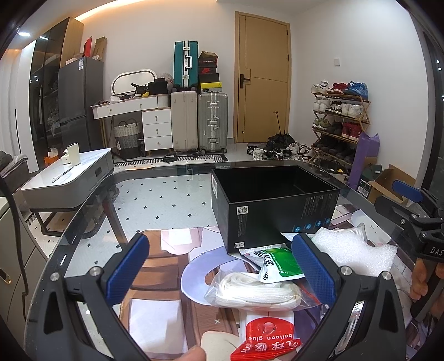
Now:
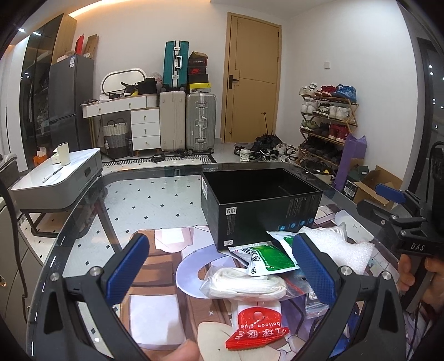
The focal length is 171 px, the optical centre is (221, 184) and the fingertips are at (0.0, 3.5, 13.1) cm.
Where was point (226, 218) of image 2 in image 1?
[237, 218]
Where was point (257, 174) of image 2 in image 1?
[270, 171]
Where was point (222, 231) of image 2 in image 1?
[232, 232]
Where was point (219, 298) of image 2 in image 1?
[226, 307]
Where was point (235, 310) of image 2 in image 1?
[243, 319]
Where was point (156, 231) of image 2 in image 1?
[163, 231]
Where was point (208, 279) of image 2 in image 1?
[215, 286]
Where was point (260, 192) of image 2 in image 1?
[274, 191]
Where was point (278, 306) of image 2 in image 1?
[291, 316]
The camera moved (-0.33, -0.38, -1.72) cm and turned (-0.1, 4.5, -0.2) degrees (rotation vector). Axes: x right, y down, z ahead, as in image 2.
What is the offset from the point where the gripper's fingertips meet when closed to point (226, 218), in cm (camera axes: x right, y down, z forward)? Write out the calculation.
Match in image 1: (237, 218)
Lens distortion: small
With the camera's turn undone = (237, 218) rotated by (0.1, -4.5, 0.2) degrees = (223, 218)
Disparity in x = 223 - 226 = -3 px, too small to triangulate
Depth ≈ 20.1 cm
Right of the camera = (x - centre x) · depth / focal length = (226 - 221) · 20.1 / 171 = 0.6 cm
Down from the camera = (y - centre y) · depth / focal length = (218 - 184) · 20.1 / 171 = 4.0 cm
Offset = (right, down, depth) - fingertips = (0.6, 4.0, 20.1) - (0.0, 3.5, 13.1) = (0.6, 0.5, 7.0) cm
Is that point where the fingertips would close? no
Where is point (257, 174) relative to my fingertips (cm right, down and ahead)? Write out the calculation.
Match in image 1: (270, 171)
Lens distortion: small
With the camera's turn undone = (270, 171) rotated by (0.1, -4.5, 0.2) degrees = (256, 171)
Disparity in y = 171 - 174 = -3 px, too small to triangulate
Depth ≈ 31.8 cm
Right of the camera = (x - centre x) · depth / focal length = (257 - 221) · 31.8 / 171 = 6.7 cm
Down from the camera = (y - centre y) · depth / focal length = (174 - 184) · 31.8 / 171 = -1.9 cm
Offset = (right, down, depth) - fingertips = (6.7, -1.9, 31.8) - (0.0, 3.5, 13.1) = (6.7, -5.4, 18.7) cm
Is that point where the fingertips would close? no
